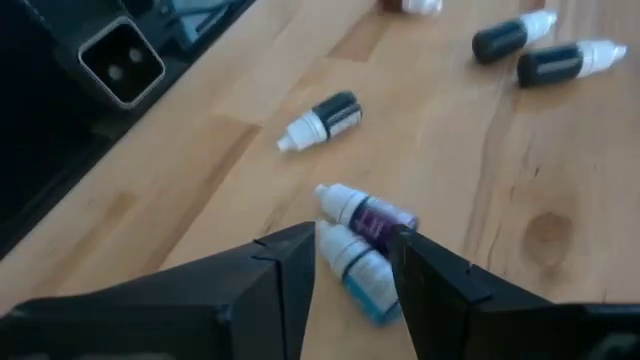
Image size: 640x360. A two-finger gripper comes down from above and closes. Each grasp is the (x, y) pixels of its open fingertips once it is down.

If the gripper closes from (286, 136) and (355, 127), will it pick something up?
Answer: No

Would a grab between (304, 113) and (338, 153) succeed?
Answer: Yes

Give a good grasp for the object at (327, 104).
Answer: [[293, 178], [341, 87]]

